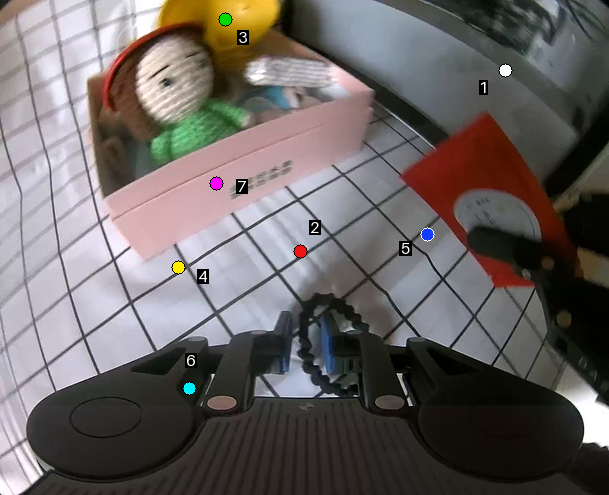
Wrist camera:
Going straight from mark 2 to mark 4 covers 0.091 metres.
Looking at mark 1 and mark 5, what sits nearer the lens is mark 1.
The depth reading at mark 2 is 0.211 metres.
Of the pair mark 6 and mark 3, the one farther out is mark 3.
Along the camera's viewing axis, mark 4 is 0.191 metres out.
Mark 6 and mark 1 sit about 0.261 metres from each other.
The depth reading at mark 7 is 0.171 metres.
